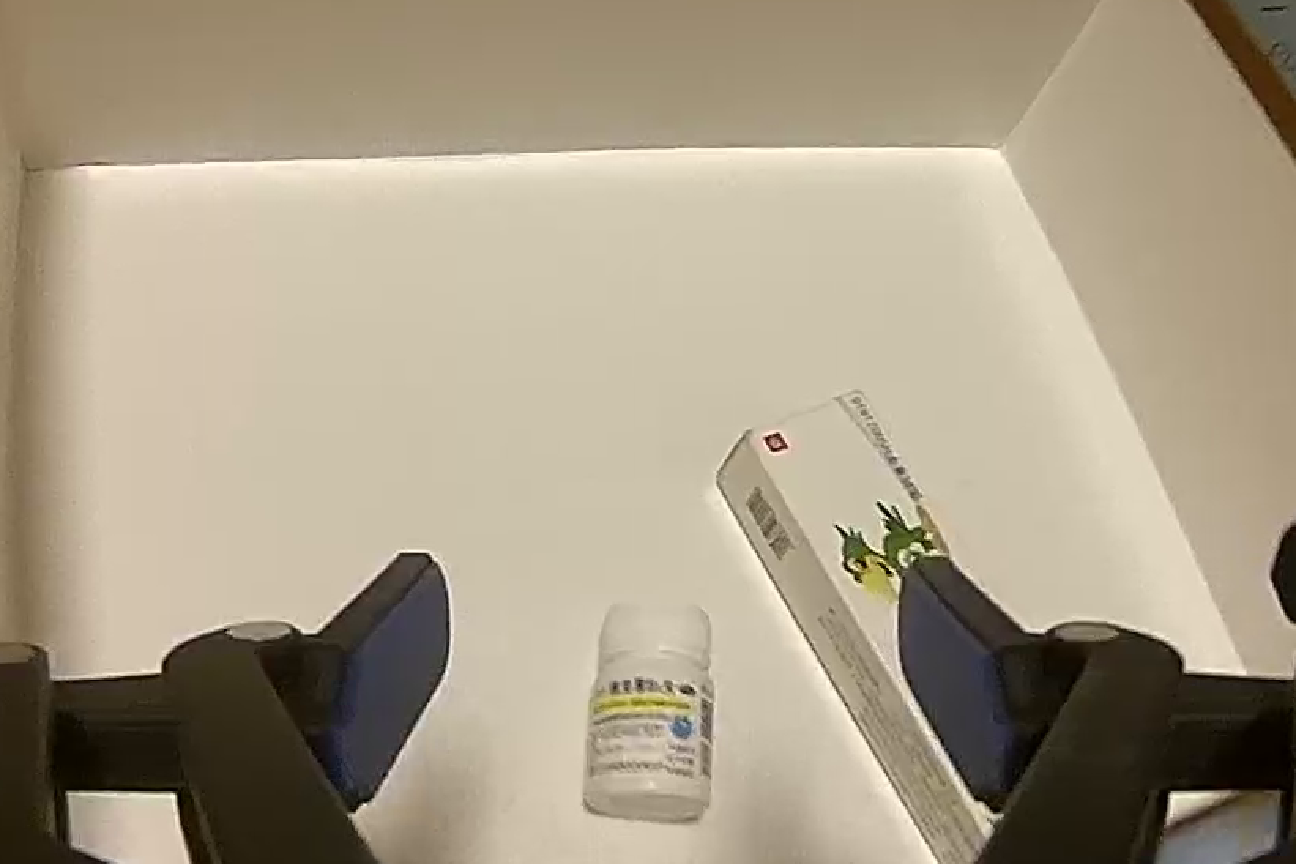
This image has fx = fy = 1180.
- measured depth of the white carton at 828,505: 29 centimeters
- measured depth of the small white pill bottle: 25 centimeters
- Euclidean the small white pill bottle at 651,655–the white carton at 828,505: 6 centimeters
